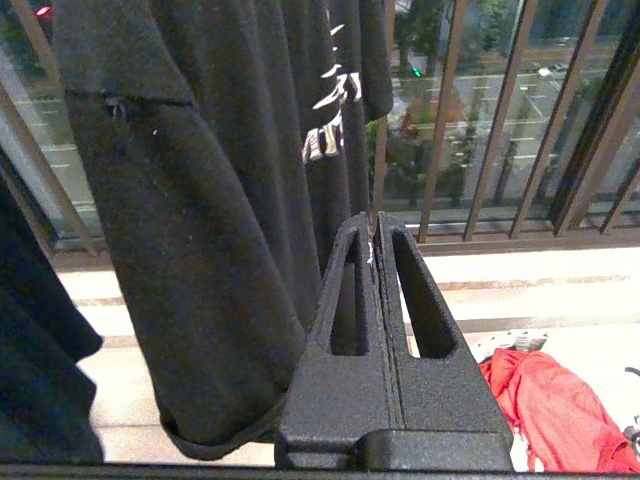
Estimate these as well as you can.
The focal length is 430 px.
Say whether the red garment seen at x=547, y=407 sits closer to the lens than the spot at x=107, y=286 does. Yes
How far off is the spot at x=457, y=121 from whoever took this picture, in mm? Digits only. 1005
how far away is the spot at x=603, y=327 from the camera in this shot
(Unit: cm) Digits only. 137.5
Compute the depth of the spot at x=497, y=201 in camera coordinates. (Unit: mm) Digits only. 1183
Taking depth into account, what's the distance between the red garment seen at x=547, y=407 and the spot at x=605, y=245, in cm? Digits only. 58.0
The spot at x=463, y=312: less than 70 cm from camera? No
